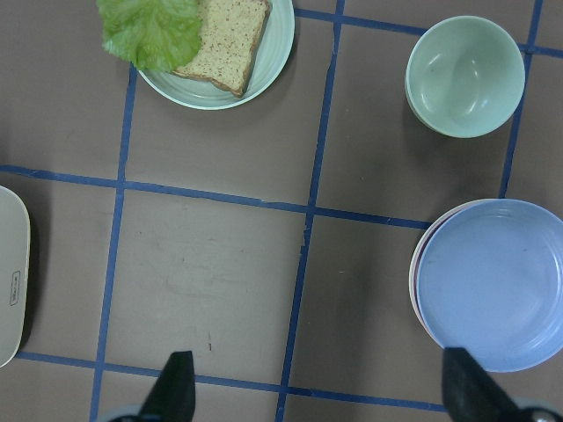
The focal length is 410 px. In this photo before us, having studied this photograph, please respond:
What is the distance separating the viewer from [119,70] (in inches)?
19.95

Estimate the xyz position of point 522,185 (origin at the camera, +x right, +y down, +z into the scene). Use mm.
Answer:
(306, -33, 525)

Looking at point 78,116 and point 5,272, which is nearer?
point 5,272

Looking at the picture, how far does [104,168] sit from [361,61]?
0.351 meters

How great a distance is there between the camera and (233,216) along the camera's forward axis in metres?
0.522

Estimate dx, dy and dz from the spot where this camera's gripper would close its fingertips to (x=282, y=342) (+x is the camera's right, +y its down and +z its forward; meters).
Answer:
(-0.015, 0.115, 0.374)

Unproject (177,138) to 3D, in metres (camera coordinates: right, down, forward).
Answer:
(-0.136, -0.091, 0.514)

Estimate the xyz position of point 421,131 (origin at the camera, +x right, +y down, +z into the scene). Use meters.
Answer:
(0.174, -0.100, 0.518)

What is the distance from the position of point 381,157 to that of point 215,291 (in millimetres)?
274

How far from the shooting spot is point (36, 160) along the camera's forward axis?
0.513 meters

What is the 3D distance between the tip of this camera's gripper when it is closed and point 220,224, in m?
0.376

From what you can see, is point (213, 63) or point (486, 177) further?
point (486, 177)

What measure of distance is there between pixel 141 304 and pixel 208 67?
311 mm

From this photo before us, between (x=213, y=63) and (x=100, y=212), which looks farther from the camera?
(x=100, y=212)

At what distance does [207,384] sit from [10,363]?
260mm

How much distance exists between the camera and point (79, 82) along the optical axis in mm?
507

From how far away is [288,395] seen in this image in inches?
21.26

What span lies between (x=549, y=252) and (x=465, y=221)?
11.2 cm

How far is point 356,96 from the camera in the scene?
1.685 feet

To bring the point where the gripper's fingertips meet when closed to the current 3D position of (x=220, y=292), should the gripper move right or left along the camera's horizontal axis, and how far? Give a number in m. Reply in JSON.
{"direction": "left", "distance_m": 0.096}

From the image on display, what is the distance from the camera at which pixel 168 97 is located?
487 millimetres

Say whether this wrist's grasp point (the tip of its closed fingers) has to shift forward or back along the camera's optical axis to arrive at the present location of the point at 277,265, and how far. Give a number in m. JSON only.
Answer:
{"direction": "forward", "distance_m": 0.367}

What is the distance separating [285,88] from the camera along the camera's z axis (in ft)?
1.677

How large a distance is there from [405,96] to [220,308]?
36.0 cm

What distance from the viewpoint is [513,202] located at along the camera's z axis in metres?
0.490
